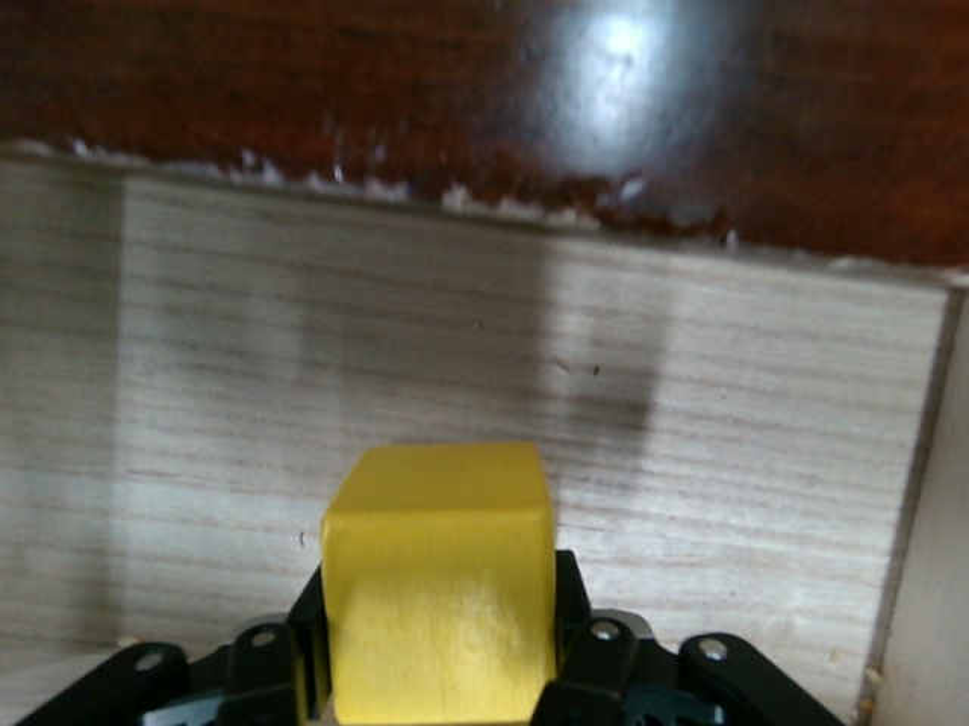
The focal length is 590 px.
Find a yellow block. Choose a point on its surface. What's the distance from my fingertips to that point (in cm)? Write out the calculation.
Where the fingertips would meet: pixel (449, 578), depth ≈ 16.4 cm
Yellow block: pixel (439, 537), depth ≈ 12.1 cm
Forward = object depth − fingertip depth = 12.1 − 16.4 = -4.3 cm
Right of the fingertips ≈ 0.1 cm
Down from the fingertips ≈ -2.4 cm
Total distance = √(forward² + right² + down²) = √((-4.3)² + 0.1² + (-2.4)²) = 4.9 cm
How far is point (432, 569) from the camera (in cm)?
12.2
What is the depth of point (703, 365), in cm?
16.8
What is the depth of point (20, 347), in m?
0.168
